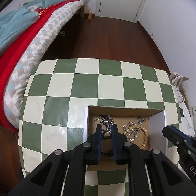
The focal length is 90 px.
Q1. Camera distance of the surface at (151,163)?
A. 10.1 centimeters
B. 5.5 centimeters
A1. B. 5.5 centimeters

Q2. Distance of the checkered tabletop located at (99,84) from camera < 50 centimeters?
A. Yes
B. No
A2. A. Yes

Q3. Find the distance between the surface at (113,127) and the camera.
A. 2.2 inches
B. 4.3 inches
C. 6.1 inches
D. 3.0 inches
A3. B. 4.3 inches

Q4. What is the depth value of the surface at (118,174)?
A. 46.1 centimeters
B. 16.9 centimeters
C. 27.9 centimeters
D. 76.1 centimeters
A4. B. 16.9 centimeters

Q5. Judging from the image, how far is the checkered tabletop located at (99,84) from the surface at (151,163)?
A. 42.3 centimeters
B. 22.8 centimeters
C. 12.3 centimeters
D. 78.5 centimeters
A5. B. 22.8 centimeters

